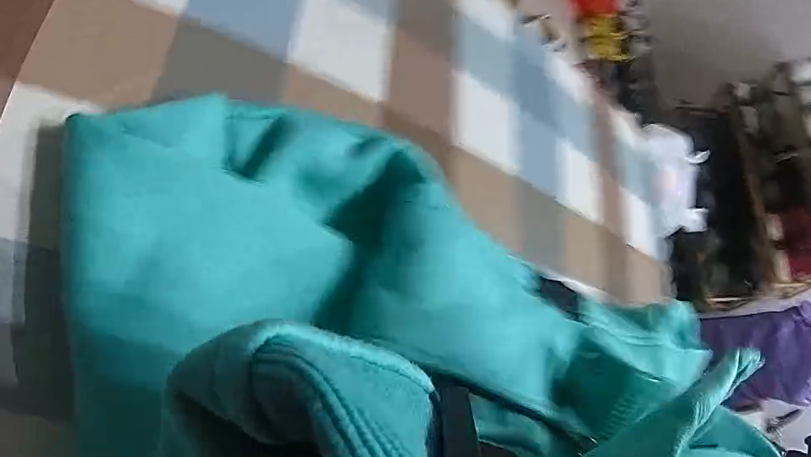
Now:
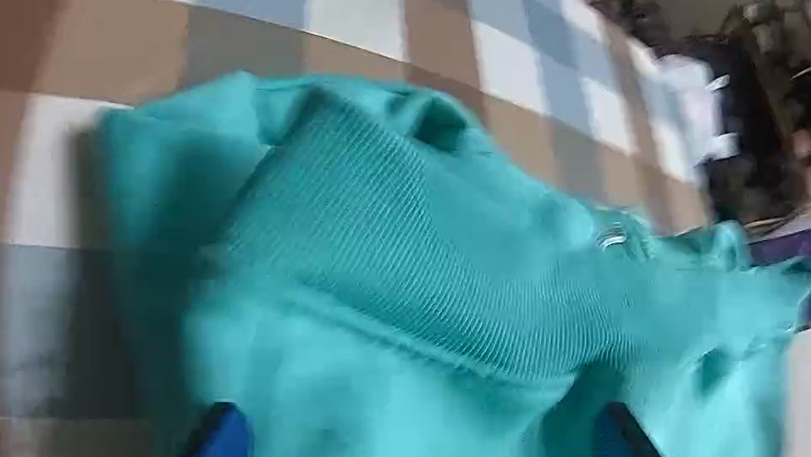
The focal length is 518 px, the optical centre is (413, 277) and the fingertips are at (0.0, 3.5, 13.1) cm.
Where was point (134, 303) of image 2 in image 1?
[78, 311]
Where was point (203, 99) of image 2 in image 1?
[173, 116]
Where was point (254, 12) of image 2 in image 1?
[241, 33]
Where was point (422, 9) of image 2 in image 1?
[408, 52]
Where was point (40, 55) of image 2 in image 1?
[24, 42]
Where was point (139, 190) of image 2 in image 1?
[95, 199]
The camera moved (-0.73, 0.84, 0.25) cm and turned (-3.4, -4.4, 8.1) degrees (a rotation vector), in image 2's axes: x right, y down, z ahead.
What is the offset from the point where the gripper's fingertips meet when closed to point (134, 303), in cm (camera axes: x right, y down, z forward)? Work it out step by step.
Same point in image 1: (78, 311)
Lens distortion: too large to triangulate
Depth ≈ 14.8 cm
Right of the camera ≈ -8.9 cm
Down from the camera ≈ 0.8 cm
From the fingertips = (right, down, depth) − fingertips = (-8.9, 0.8, 14.8) − (0.0, 3.5, 13.1) = (-8.9, -2.7, 1.7) cm
Would the fingertips close on that exact spot? no
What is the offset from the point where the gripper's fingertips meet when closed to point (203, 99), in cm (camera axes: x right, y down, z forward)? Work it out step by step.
Same point in image 1: (173, 116)
Lens distortion: too large to triangulate
Depth ≈ 17.2 cm
Right of the camera ≈ -7.8 cm
Down from the camera ≈ -6.5 cm
From the fingertips = (right, down, depth) − fingertips = (-7.8, -6.5, 17.2) − (0.0, 3.5, 13.1) = (-7.8, -10.0, 4.1) cm
Would the fingertips close on that exact spot? no
